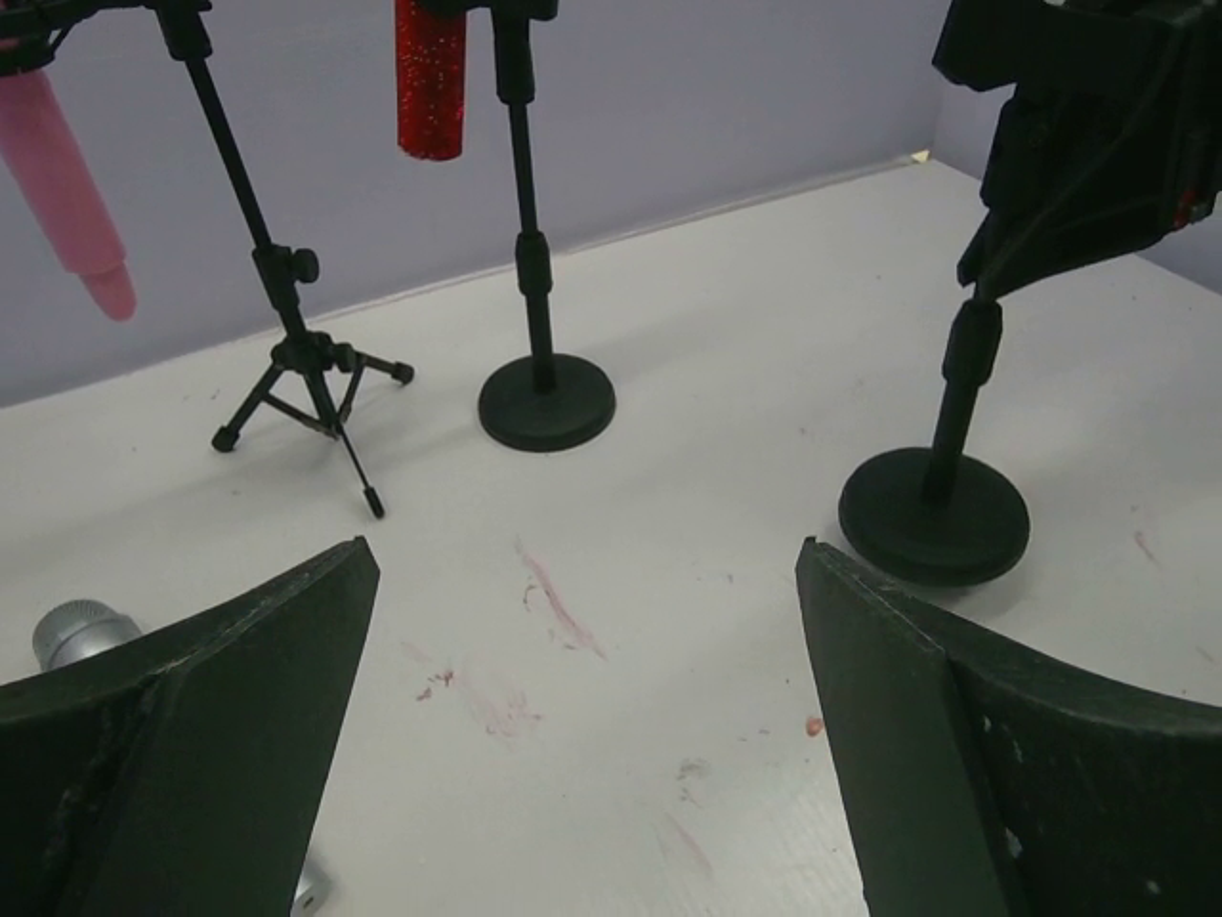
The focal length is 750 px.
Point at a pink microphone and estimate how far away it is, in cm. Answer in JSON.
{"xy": [41, 151], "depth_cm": 36.3}
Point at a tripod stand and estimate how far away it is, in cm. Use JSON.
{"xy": [308, 352], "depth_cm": 50.9}
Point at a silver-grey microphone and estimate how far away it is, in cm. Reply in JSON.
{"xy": [83, 629], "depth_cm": 41.0}
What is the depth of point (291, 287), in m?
0.48
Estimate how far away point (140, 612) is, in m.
0.47
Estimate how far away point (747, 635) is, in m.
0.45
